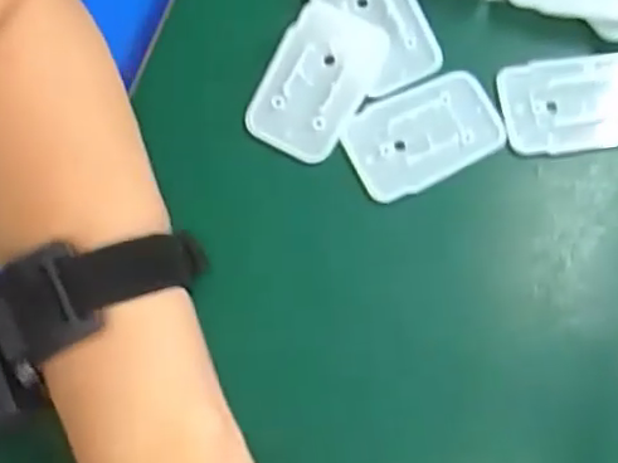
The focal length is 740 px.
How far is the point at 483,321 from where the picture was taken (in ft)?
1.040

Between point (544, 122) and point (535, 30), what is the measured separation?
0.145ft

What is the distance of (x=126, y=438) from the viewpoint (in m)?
0.246

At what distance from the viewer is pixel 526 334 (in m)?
0.312

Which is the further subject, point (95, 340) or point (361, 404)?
point (361, 404)

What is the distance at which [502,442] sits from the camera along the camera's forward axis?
30.9 cm

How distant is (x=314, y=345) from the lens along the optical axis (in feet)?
1.076

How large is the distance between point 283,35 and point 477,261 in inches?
5.27

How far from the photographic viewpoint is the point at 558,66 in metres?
0.339

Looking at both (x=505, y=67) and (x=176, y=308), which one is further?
(x=505, y=67)

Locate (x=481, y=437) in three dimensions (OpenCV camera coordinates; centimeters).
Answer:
(7.2, 8.6, 31.1)

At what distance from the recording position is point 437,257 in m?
0.322

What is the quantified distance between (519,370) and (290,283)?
0.105 meters

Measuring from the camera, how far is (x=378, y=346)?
0.325 m

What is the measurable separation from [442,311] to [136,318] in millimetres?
133

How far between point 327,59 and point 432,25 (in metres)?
0.053

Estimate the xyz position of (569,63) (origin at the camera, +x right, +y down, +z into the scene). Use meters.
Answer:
(0.120, -0.077, 0.339)

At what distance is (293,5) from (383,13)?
4.2 cm

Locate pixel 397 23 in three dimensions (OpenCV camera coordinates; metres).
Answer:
(0.041, -0.096, 0.341)

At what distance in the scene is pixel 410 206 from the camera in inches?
12.79

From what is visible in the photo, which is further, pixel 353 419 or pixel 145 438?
pixel 353 419
